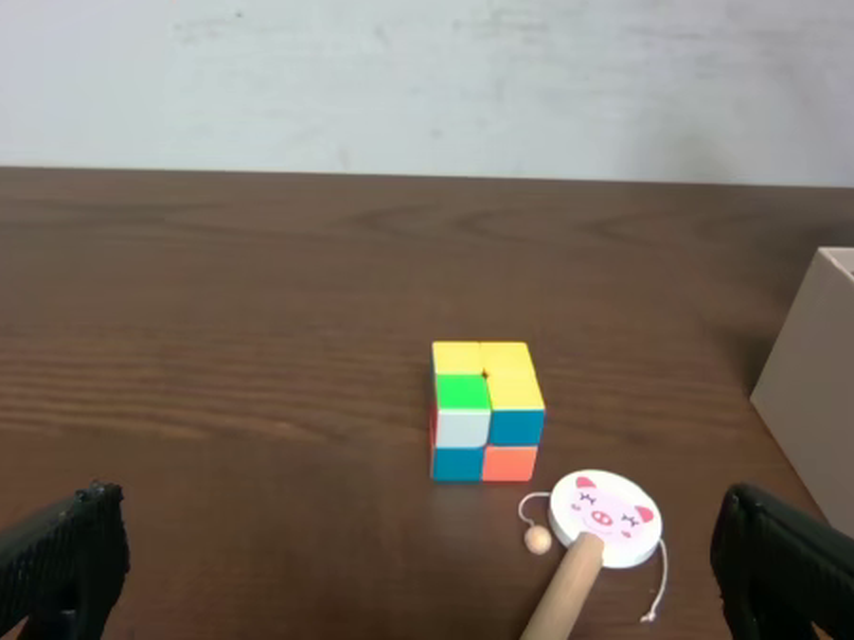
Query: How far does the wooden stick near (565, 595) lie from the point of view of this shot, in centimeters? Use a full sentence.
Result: In camera coordinates, the wooden stick near (565, 595) has a depth of 24.5 cm.
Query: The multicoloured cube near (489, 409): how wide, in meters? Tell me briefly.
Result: The multicoloured cube near (489, 409) has a width of 0.050 m.
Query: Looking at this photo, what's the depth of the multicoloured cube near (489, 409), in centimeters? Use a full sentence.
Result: Along the camera's viewing axis, the multicoloured cube near (489, 409) is 27.9 cm out.
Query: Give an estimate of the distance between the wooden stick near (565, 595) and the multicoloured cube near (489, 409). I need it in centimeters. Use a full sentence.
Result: A straight line from the wooden stick near (565, 595) to the multicoloured cube near (489, 409) would be 8.1 cm long.
